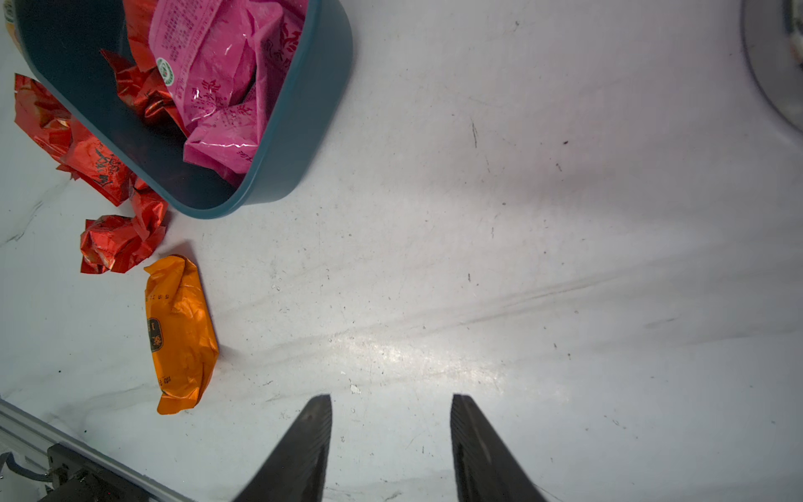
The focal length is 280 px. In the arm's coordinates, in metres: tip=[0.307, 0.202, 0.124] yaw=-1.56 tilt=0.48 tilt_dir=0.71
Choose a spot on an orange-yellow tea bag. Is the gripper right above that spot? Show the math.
Orange-yellow tea bag: pixel (180, 323)
Going straight down, the gripper lands at: (443, 313)
Error right in the picture: about -0.238 m
Error up in the picture: about -0.030 m
Picture right, in the arm's axes = (cos(yaw), sin(yaw)) = (cos(-1.56), sin(-1.56)) = (0.011, -1.000)
Picture up, in the arm's axes = (-sin(yaw), cos(yaw)) = (1.000, 0.011)
Move = error right * picture right + error up * picture up = -0.238 * (0.011, -1.000) + (-0.030) * (1.000, 0.011) = (-0.033, 0.238) m
Goal = tip + move = (0.307, 0.202) + (-0.033, 0.238) = (0.274, 0.440) m
Length of the move = sqrt((-0.033)^2 + 0.238^2) = 0.240 m
Lined up (within 0.02 m)? 0.240 >= 0.02, so no
